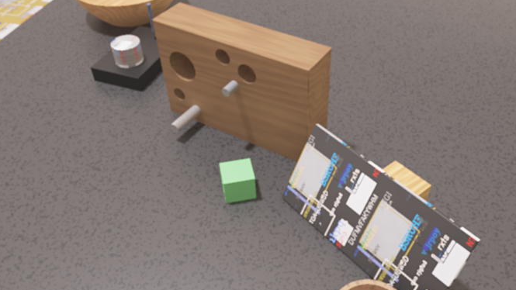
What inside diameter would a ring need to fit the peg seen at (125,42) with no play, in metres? 0.04
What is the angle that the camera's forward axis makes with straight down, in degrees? 48
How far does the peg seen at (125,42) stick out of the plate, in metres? 0.03
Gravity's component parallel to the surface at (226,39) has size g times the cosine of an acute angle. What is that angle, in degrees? 88
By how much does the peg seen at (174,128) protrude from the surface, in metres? 0.04
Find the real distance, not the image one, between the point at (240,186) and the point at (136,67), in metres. 0.25
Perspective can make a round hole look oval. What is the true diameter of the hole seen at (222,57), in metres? 0.02
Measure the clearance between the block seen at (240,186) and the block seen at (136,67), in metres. 0.20
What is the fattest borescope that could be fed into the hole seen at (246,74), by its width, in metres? 0.02
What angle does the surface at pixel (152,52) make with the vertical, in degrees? 90
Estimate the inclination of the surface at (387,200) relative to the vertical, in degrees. 30
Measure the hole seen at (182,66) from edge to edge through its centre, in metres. 0.04
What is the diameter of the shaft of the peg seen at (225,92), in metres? 0.01
